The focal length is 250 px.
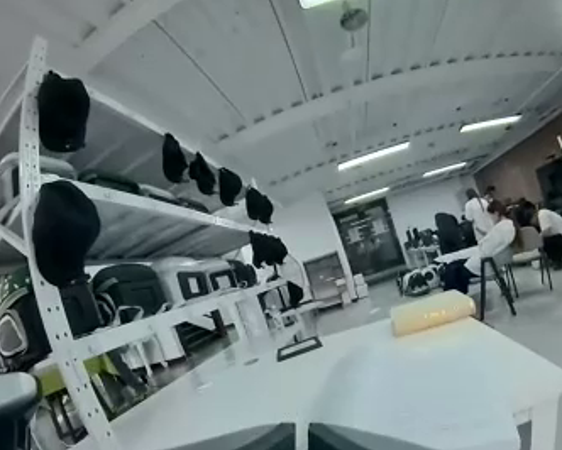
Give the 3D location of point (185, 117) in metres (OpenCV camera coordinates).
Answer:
(-0.956, -1.112, 2.572)

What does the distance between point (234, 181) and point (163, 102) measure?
134.5cm

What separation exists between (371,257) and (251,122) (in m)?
3.377

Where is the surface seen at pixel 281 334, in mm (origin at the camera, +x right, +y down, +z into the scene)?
(-1, 828, 1829)

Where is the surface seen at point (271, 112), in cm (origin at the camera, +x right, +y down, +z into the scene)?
(-11.5, -130.3, 298.7)

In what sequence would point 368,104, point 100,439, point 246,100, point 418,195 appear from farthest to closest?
point 418,195
point 368,104
point 246,100
point 100,439

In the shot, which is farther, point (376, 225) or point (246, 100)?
point (376, 225)

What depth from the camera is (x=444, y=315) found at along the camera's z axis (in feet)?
1.770

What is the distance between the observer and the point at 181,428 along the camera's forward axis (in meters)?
0.432

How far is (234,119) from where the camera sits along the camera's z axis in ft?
9.468

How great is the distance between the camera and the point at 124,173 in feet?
4.313

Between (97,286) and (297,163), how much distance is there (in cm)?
388.3

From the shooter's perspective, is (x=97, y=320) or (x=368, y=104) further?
(x=368, y=104)

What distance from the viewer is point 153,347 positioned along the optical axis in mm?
3562

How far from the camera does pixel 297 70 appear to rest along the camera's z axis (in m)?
2.438

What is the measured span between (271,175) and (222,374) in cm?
400.9

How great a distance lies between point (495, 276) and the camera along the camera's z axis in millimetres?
1907

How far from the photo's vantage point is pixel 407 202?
5015mm

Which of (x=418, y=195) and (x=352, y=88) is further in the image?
(x=418, y=195)

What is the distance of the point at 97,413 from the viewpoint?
390 mm

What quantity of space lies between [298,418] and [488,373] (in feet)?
1.061

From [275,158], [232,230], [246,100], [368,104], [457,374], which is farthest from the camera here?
[275,158]

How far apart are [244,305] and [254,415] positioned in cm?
196.9
